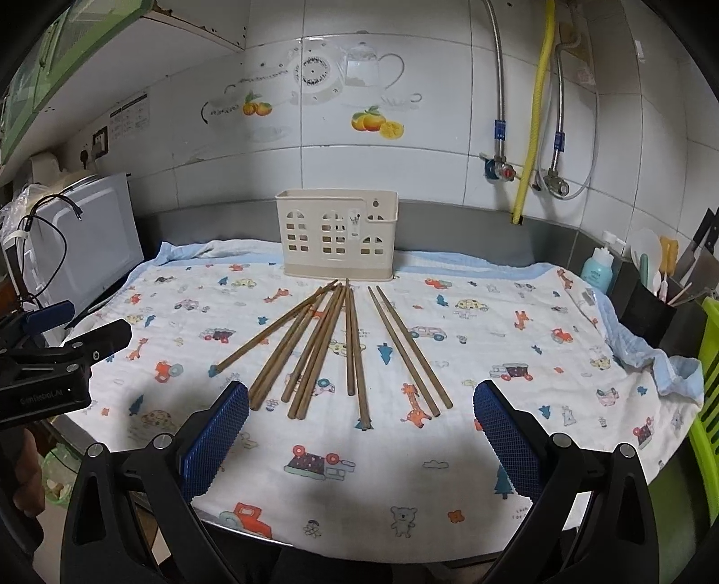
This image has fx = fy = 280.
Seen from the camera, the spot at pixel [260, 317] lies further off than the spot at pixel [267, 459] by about 7 inches.
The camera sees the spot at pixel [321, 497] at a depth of 7 inches.
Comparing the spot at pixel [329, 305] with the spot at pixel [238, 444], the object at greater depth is the spot at pixel [329, 305].
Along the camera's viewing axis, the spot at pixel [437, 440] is 9 inches out.
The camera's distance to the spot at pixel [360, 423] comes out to 10 inches.
